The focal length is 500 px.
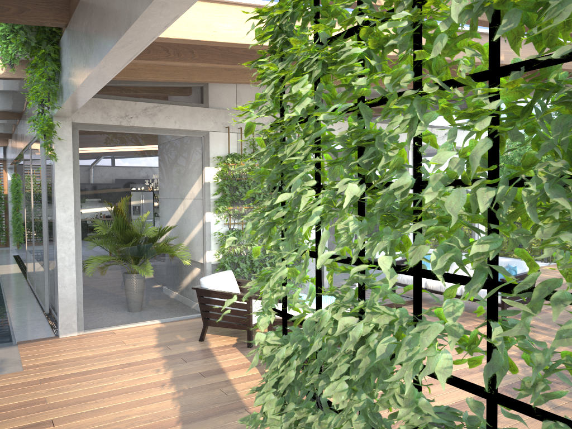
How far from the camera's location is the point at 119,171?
6469 millimetres

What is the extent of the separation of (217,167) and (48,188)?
263 cm

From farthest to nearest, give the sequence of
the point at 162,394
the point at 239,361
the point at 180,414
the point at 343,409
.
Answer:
the point at 239,361 > the point at 162,394 > the point at 180,414 > the point at 343,409

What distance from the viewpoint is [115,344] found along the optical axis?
5.79m

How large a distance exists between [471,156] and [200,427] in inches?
135

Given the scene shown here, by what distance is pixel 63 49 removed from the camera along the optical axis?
16.6ft

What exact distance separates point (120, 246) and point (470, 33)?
20.1 ft

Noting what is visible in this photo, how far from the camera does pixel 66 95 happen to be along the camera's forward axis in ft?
16.5

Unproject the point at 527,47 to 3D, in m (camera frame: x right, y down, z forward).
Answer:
(3.50, -2.42, 7.19)

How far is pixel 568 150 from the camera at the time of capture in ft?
2.85

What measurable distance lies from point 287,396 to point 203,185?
565cm

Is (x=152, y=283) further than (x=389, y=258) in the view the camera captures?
Yes

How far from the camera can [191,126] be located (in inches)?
272

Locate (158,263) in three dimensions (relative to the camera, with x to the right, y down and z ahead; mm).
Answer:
(-1738, 669, 6776)

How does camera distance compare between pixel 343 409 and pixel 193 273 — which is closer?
pixel 343 409

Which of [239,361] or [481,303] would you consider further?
[239,361]

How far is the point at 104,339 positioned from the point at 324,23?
5.54 m

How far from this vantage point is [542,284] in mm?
881

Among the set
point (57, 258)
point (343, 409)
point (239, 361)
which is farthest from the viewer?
point (57, 258)

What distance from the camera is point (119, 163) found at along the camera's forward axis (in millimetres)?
6463

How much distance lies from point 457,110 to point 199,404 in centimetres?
375

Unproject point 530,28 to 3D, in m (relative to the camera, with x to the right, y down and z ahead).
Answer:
(0.48, -0.36, 0.96)

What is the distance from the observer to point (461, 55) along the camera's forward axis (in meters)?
6.47
